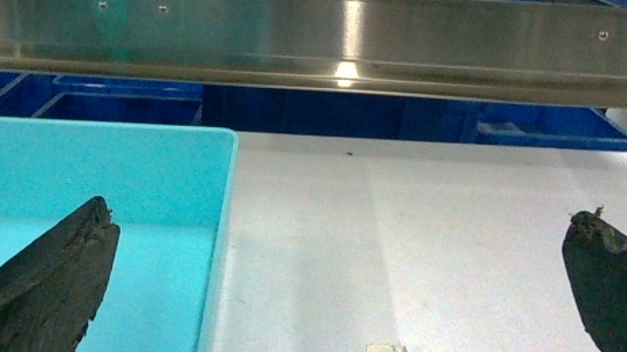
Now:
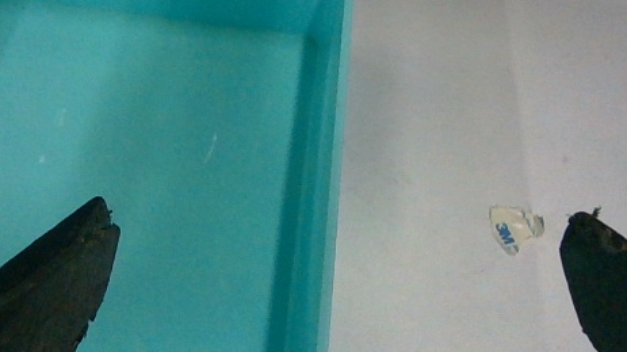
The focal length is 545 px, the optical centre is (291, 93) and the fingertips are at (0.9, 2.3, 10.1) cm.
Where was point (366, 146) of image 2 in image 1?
[263, 306]
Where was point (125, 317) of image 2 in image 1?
out of view
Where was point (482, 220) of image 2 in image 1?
out of view
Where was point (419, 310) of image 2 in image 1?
out of view
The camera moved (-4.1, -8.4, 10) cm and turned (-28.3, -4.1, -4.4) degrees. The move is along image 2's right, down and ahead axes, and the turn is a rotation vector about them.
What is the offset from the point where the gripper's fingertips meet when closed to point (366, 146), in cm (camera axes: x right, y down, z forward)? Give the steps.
Same point in image 1: (263, 306)
Lens distortion: small
With the camera's turn undone = (263, 306) rotated by (28.3, 4.1, 4.4) degrees = (298, 25)
Disparity in y = 25 − 146 = -121 px
Pixels from centre = 25 − 93 = -68 px
Depth = (focal length × move down − pixels from centre × move ahead) ÷ disparity = (545 × (-8.4) − (-68) × 10) ÷ (-121) = (-4578 − (-680)) ÷ (-121) = -3898 ÷ (-121) = 32.2 cm
Right of the camera = (x − centre x) × depth ÷ focal length = (366 − 291) × 32.2 ÷ 545 = 4.4 cm
Down from the camera = (y − centre y) × depth ÷ focal length = (146 − 93) × 32.2 ÷ 545 = 3.1 cm
From the fingertips = (right, down, depth) − fingertips = (4.4, 3.1, 32.2) − (0.9, 2.3, 10.1) = (3.5, 0.8, 22.1) cm
Is that point where the fingertips would close? no
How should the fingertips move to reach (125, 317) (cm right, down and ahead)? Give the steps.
Same point in image 1: out of view, so can't triangulate
Estimated depth ≈ 26.9 cm
Right of the camera ≈ -8.3 cm
Down from the camera ≈ 11.2 cm
From the fingertips = (right, down, depth) − fingertips = (-8.3, 11.2, 26.9) − (0.9, 2.3, 10.1) = (-9.2, 8.9, 16.8) cm
Is that point where the fingertips would close? no
